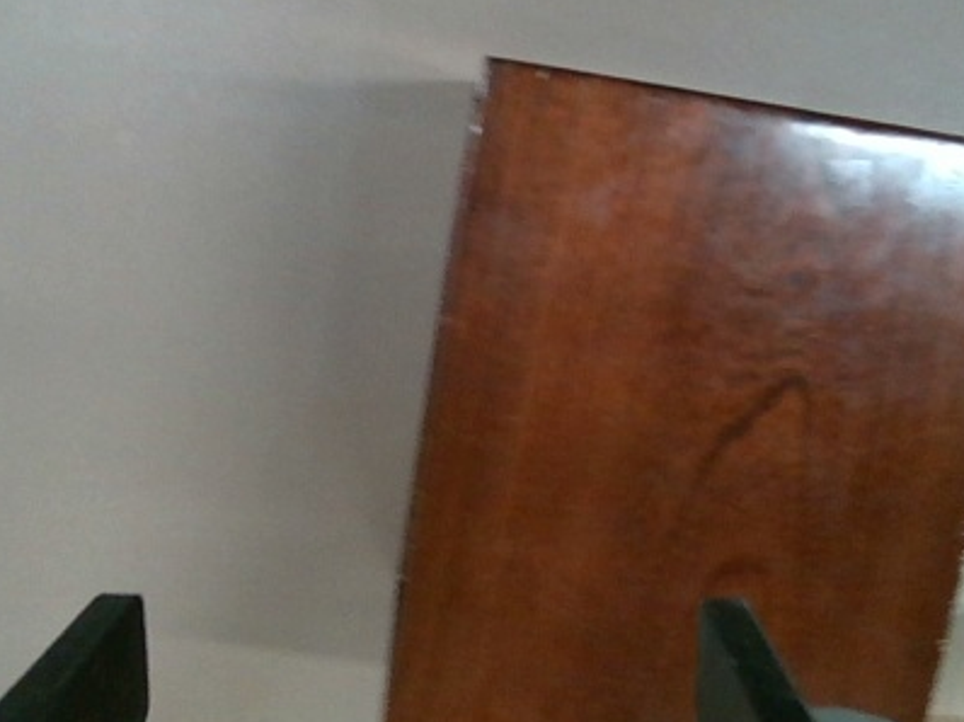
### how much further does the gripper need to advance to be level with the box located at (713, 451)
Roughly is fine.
25 cm

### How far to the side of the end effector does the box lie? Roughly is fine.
11 cm right

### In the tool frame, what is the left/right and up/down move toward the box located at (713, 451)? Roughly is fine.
11 cm right, 3 cm down

